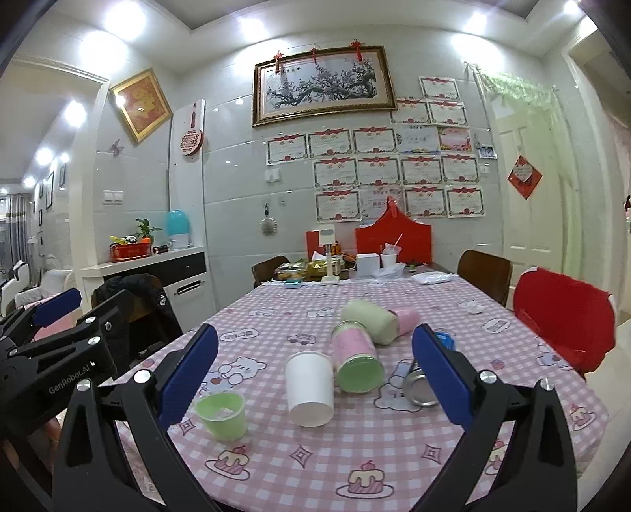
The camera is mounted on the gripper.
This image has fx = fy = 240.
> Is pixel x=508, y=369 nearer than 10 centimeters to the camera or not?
No.
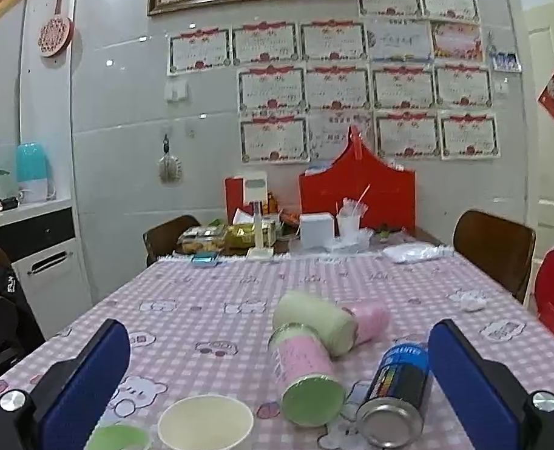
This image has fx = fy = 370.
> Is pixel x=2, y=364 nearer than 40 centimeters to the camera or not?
No.
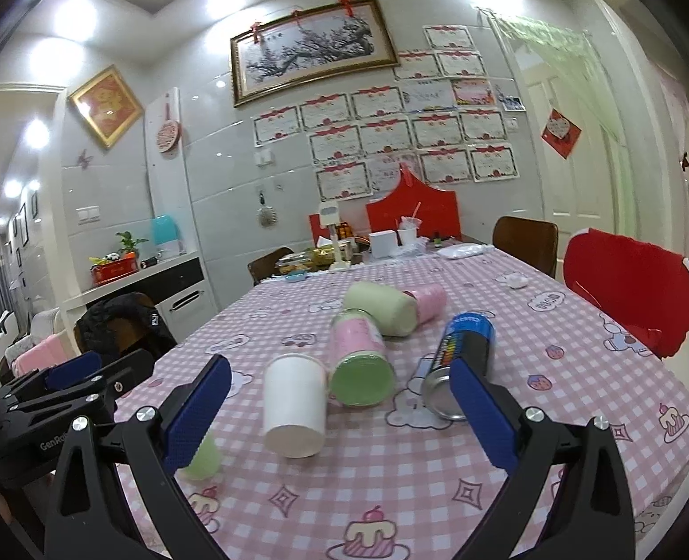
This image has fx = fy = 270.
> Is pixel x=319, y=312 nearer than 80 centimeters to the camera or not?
Yes.
